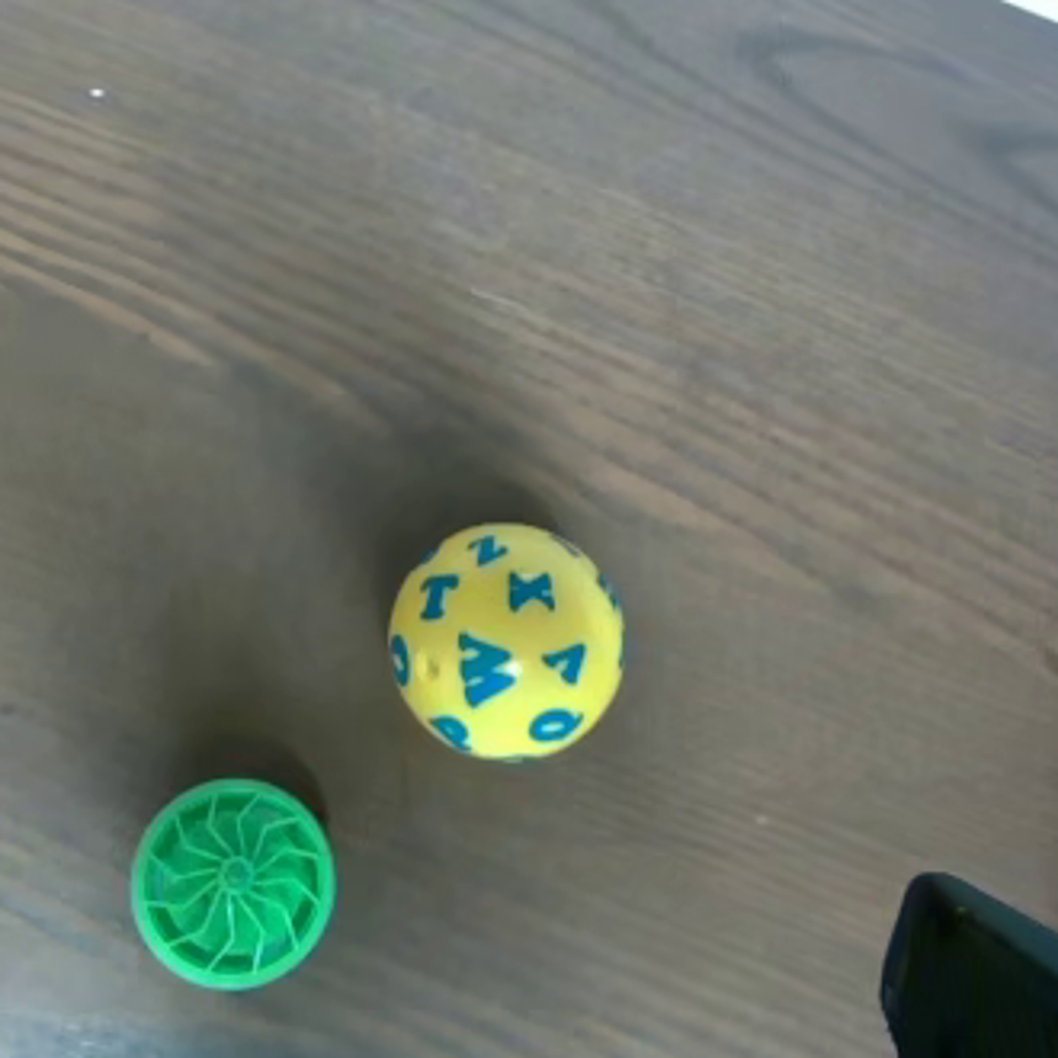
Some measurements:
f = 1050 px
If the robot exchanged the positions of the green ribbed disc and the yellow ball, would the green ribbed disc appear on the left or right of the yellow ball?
right
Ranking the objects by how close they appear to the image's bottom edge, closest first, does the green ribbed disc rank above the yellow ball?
yes
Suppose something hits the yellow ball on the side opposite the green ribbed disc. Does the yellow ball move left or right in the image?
left
